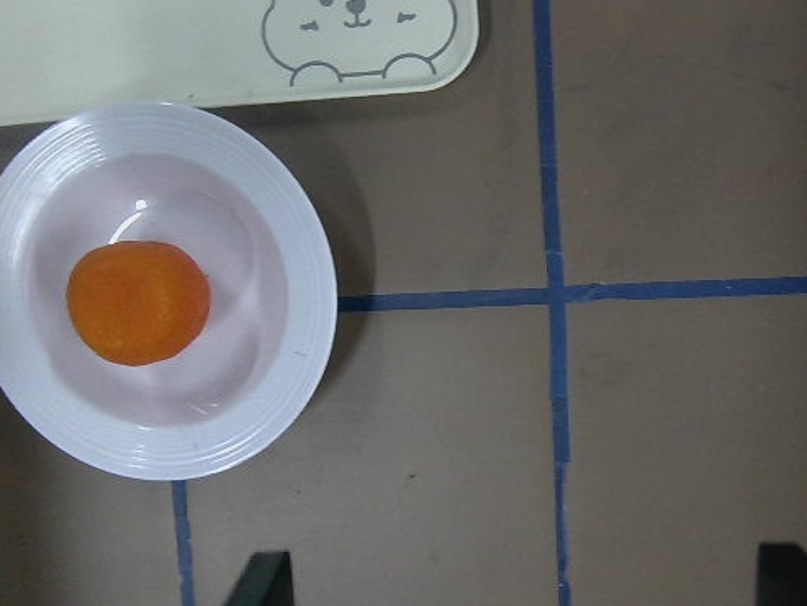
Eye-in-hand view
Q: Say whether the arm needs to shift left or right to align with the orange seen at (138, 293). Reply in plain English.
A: Measured against the claw, the orange seen at (138, 293) lies left.
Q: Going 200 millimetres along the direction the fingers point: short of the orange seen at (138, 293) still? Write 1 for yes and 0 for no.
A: 1
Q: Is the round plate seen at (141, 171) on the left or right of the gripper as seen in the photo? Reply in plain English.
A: Horizontally, the round plate seen at (141, 171) is offset from the gripper to the left.
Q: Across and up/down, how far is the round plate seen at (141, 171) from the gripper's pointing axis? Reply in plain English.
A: To center the round plate seen at (141, 171) on the tool axis, the gripper moves 8.0 inches left and 3.7 inches up.
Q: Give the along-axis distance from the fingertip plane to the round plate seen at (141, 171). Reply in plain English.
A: The approach-axis offset between the TCP and the round plate seen at (141, 171) is 11.9 inches.
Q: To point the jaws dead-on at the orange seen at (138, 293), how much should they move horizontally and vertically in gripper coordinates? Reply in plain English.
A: The in-plane displacement from the gripper axis to the orange seen at (138, 293) amounts to 7.3 inches left and 1.1 inches up.
